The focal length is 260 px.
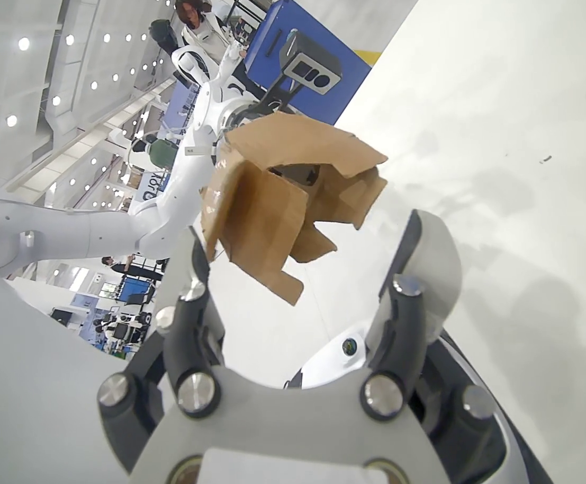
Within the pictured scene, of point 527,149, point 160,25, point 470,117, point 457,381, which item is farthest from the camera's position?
point 160,25

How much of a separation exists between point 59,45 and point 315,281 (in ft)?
20.265

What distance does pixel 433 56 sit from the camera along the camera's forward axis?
44.6 cm

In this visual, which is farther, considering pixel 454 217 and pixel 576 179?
pixel 454 217

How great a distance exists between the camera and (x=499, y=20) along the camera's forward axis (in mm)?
352

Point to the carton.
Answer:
(279,181)

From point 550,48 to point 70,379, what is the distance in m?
0.687

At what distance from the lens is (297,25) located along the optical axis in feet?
3.705

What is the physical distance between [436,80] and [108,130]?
271.28 inches

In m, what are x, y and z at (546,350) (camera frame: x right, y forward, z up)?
(0.224, 0.225, -0.096)

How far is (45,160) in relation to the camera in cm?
454.8

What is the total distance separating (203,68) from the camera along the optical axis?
6.966 ft

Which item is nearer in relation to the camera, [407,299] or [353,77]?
[407,299]

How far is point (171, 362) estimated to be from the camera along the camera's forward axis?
70 millimetres

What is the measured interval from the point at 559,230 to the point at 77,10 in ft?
21.179

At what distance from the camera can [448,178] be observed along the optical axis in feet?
1.155

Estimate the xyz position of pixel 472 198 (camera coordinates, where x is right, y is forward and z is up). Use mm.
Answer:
(227, 318, 54)

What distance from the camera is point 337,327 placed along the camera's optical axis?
1.448 ft
